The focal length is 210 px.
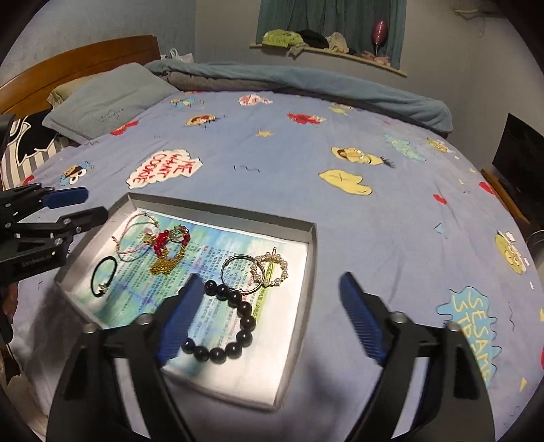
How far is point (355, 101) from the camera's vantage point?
0.851 meters

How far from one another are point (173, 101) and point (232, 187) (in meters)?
0.753

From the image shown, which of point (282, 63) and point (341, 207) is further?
point (282, 63)

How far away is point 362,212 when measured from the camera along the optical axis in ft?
0.988

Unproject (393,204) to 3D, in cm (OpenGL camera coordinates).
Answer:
(21.7, 3.1, -31.9)

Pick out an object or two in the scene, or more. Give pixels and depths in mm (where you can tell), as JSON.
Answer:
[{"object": "printed paper sheet", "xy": [217, 251], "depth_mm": 244}, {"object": "silver ring hoop", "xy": [242, 273]}, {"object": "blue cartoon-print quilt", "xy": [258, 177], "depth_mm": 364}, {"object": "shallow grey tray", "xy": [310, 258]}, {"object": "pearl hair clip", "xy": [270, 268], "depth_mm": 228}, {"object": "dark bead bracelet", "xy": [235, 326]}]

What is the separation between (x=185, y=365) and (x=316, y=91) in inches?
44.35

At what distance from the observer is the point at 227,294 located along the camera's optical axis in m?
0.197

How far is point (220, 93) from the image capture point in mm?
876

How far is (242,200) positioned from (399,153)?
1.563 ft

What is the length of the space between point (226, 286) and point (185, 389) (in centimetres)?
11.3

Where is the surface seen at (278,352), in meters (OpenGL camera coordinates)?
(0.008, -0.116, -0.161)

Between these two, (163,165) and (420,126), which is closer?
(163,165)

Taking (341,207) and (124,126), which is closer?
(341,207)

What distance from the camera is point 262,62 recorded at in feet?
5.604

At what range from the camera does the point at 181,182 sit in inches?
13.87

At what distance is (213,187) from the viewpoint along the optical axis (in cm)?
34.1

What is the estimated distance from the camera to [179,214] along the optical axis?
0.279m
